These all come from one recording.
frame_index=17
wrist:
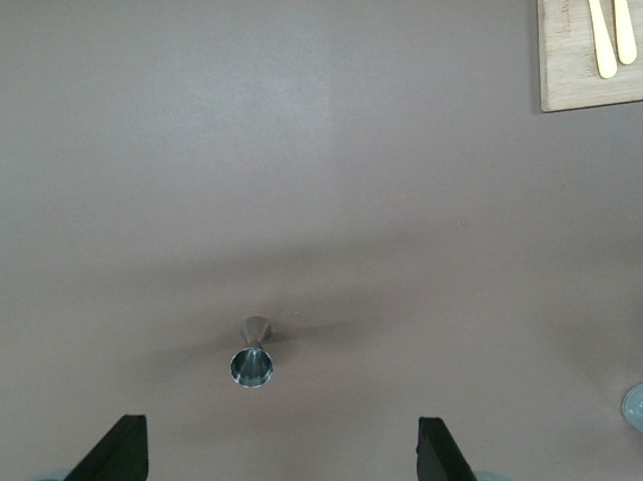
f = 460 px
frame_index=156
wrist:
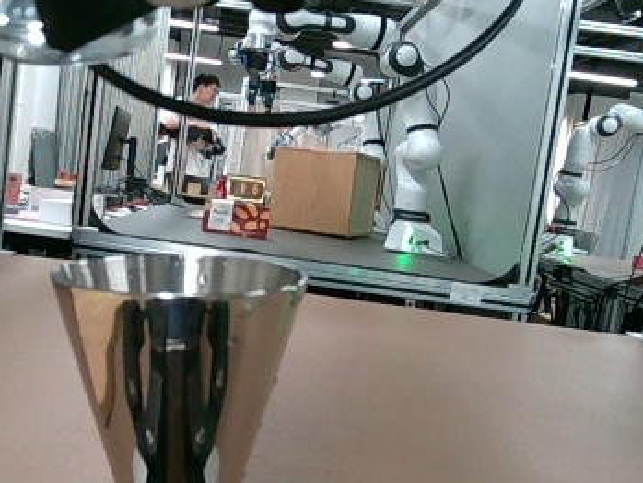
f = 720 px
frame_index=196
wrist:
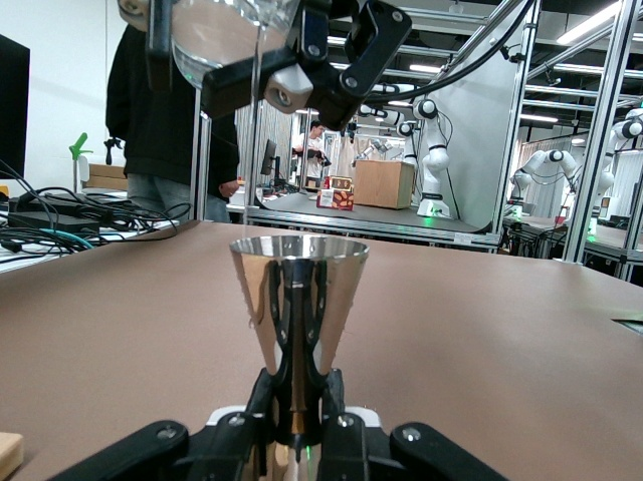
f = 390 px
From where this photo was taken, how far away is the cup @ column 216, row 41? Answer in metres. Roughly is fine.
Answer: The cup @ column 216, row 41 sits about 0.24 meters away.
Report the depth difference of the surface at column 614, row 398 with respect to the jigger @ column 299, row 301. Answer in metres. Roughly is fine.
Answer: Looks like 0.26 meters.
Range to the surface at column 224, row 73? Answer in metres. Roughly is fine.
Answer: The depth is 0.23 meters.
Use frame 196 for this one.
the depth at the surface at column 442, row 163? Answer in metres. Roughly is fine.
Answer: 2.38 meters from the camera.
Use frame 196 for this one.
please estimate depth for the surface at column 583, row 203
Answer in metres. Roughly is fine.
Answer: The surface at column 583, row 203 sits about 1.14 meters away.
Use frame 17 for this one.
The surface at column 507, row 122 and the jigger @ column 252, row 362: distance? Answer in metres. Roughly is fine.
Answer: That's roughly 0.44 meters.
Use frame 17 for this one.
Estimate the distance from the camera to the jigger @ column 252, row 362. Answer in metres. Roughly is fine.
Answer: Maybe 0.53 meters.
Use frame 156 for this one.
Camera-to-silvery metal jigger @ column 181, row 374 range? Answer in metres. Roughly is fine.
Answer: I'd say 0.11 meters.
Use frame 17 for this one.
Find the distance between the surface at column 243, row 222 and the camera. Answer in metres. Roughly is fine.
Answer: Close to 0.59 meters.
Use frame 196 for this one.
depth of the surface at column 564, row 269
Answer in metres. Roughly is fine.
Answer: Roughly 1.08 meters from the viewpoint.
